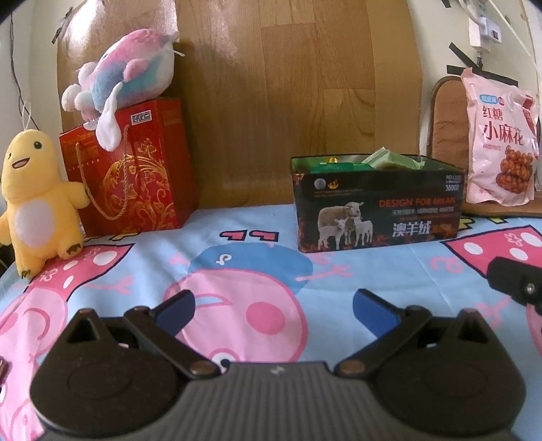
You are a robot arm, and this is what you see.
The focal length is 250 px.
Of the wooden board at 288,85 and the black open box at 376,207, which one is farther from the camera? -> wooden board
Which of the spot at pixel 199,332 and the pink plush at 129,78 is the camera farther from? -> pink plush at 129,78
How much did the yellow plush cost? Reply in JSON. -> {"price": null, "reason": "can't tell from the photo"}
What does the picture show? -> It shows plush toys, a red bag, a black box and a pink snack bag arranged on a patterned cloth in front of a black gripper.
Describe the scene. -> A bed or table covered with a light blue, pink-patterned cloth stands against a wooden panel. A yellow plush toy sits at the left beside a red box-like bag with a pink and blue plush on top, while a black box with sheep pictures and a pink snack bag are to the right. Black gripper parts show along the bottom edge.
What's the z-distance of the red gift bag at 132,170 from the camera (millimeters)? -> 312
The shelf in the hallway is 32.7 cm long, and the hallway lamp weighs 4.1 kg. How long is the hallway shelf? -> The hallway shelf is 32.7 cm long.
